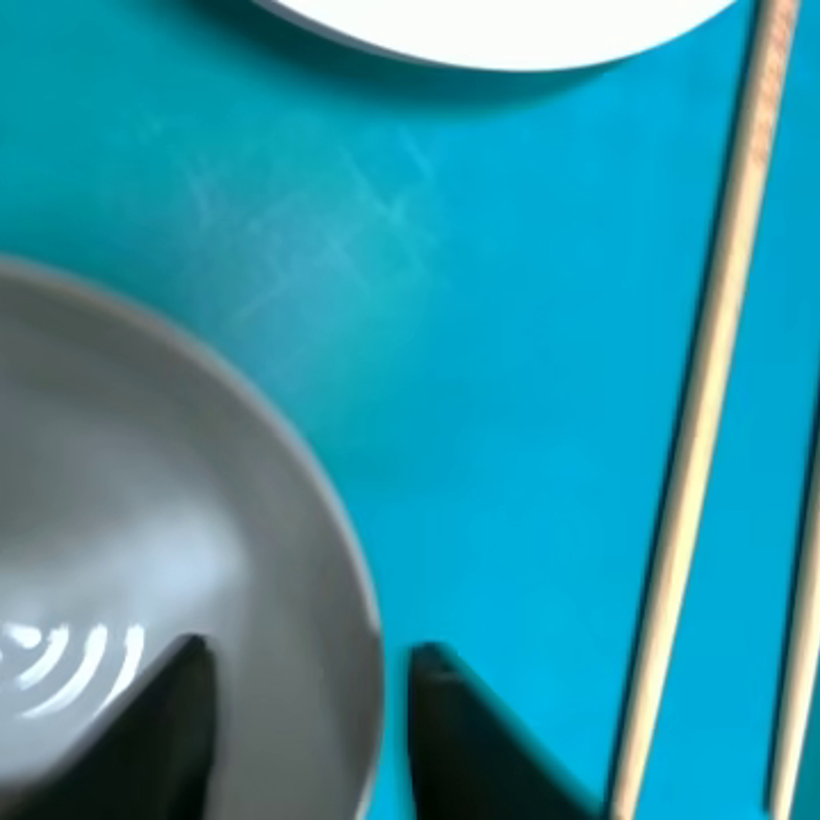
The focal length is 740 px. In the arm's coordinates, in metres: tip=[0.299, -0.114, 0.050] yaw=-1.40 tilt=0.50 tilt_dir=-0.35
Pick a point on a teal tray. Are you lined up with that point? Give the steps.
Teal tray: at (420, 231)
Going straight down, the gripper lands at: (255, 597)
Offset right in the image ≈ 0.038 m
Offset up in the image ≈ 0.071 m
Image right, in the arm's axes = (cos(yaw), sin(yaw)) = (cos(-1.40), sin(-1.40)) = (0.170, -0.985)
Image up, in the arm's axes = (-sin(yaw), cos(yaw)) = (0.985, 0.170)
Move = offset right · image right + offset up · image up = 0.038 · (0.170, -0.985) + 0.071 · (0.985, 0.170) = (0.076, -0.025) m
New position = tip + move = (0.299, -0.114) + (0.076, -0.025) = (0.375, -0.139) m
Length of the move = √(0.076² + (-0.025)²) = 0.080 m
Lined up (within 0.02 m)? 0.080 ≥ 0.02, so no
